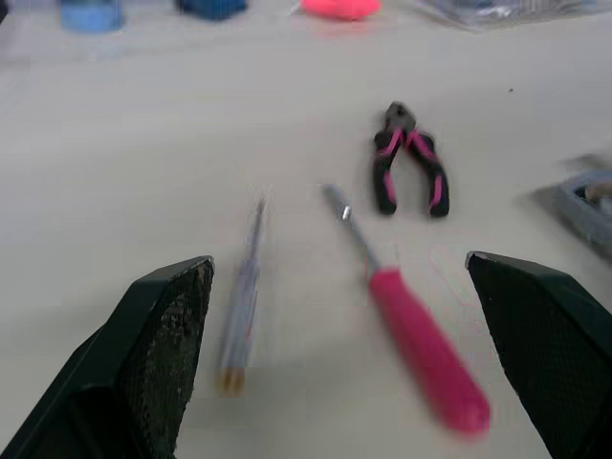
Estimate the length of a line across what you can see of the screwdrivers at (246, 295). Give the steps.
Physical size ≈ 1.5 cm
Edges: (230, 292), (256, 297)
Size in the image = sqrt((256 - 230)^2 + (297 - 292)^2) = 26 px
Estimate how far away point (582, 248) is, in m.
0.235
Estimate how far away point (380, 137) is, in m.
0.305
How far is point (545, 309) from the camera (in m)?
0.072
